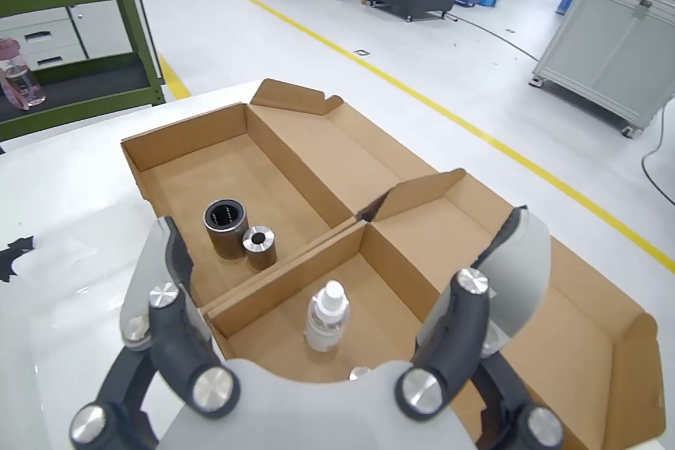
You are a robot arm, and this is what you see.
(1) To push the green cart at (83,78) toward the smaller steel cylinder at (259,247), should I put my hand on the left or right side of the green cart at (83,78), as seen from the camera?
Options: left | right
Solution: left
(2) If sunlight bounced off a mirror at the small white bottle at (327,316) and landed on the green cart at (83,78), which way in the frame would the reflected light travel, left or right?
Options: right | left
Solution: left
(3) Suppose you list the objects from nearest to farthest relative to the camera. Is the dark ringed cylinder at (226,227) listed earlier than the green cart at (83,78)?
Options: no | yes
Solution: yes
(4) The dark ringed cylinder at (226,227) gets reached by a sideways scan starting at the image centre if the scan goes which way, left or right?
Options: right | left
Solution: left
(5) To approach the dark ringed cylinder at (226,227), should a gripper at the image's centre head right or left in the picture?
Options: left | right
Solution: left
